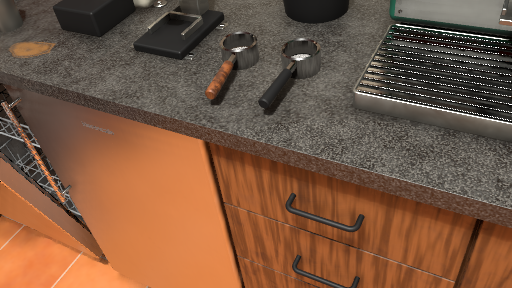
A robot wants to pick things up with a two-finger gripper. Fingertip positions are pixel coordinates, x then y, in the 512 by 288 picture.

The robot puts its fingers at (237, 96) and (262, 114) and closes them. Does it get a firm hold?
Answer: No

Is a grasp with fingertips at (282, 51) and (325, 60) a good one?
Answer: No

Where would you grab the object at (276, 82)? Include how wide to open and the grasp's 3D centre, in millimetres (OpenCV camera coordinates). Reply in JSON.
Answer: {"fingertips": [[275, 73], [305, 83]], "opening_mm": 62, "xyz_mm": [59, -113, 796]}

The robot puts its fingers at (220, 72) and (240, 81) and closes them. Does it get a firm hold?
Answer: Yes

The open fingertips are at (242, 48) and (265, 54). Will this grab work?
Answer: No

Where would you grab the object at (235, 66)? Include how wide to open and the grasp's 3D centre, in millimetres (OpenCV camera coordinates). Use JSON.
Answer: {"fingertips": [[214, 59], [256, 65]], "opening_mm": 84, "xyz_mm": [-38, -150, 851]}

